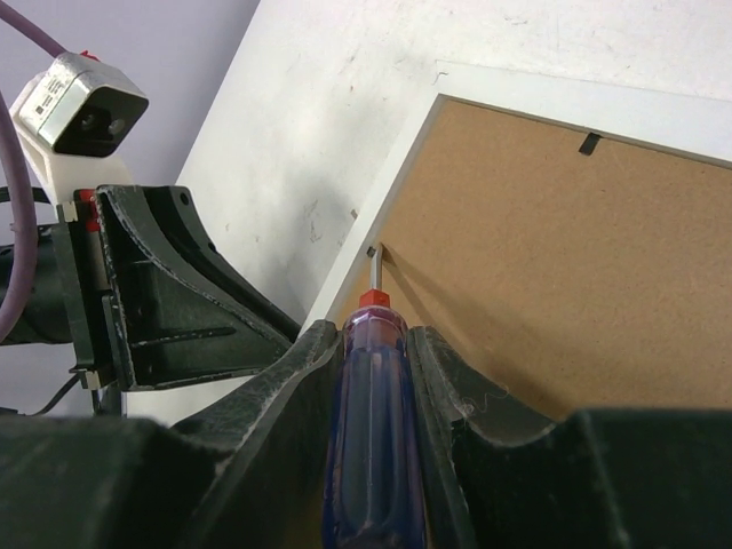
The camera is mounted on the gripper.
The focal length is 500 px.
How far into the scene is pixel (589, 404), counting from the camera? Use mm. 136
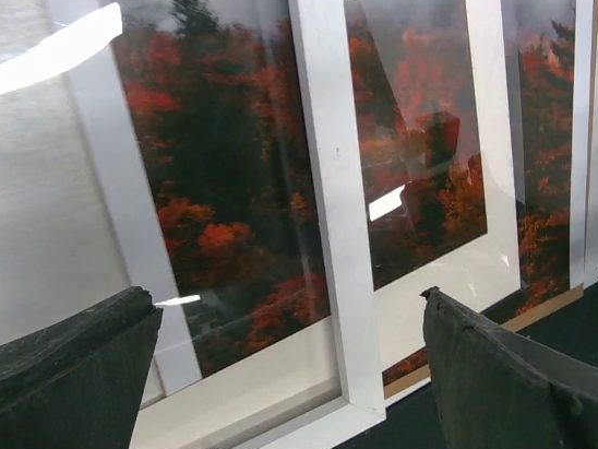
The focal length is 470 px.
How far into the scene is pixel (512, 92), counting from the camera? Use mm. 268
